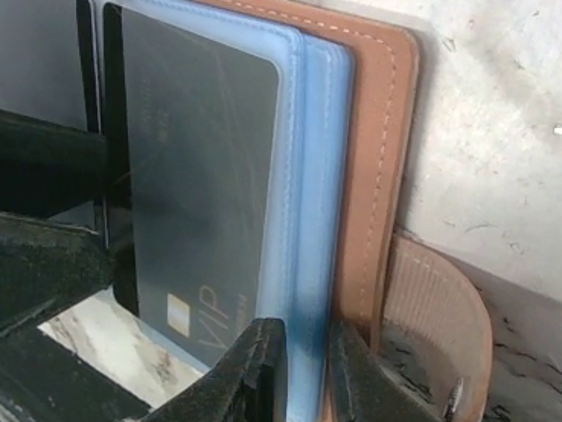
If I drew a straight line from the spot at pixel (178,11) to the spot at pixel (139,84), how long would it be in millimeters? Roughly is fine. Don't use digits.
twenty-three millimetres
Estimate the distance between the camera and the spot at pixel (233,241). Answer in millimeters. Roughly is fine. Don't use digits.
one hundred fifty-five millimetres
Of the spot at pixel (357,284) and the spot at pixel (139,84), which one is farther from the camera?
the spot at pixel (139,84)
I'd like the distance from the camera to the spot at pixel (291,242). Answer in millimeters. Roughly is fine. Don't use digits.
one hundred forty-two millimetres
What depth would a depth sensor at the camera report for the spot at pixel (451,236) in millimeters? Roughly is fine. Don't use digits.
one hundred twenty-six millimetres
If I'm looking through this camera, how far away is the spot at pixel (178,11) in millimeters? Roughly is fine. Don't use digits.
one hundred forty-six millimetres
